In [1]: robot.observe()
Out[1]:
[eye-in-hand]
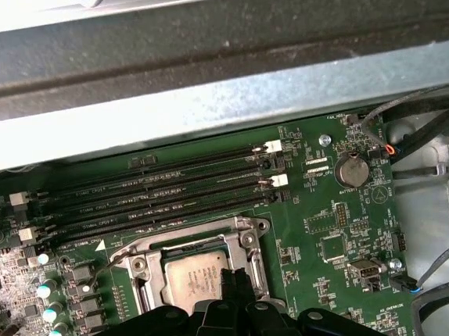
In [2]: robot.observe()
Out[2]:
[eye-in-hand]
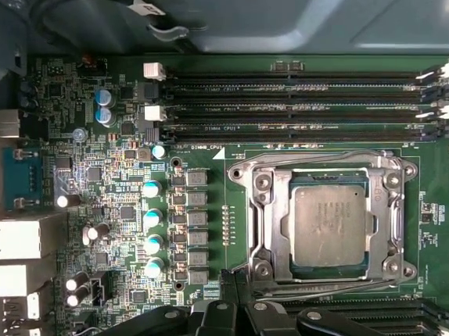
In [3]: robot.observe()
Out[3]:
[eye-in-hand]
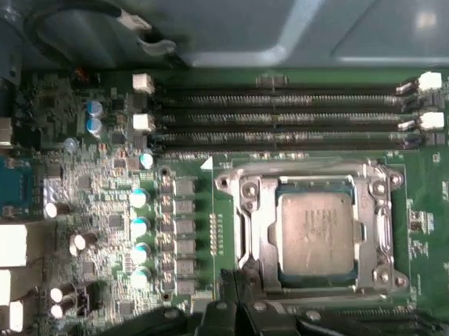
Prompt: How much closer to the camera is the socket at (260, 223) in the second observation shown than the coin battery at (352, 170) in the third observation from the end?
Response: 41 millimetres.

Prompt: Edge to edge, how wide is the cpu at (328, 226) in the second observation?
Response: 41 millimetres.

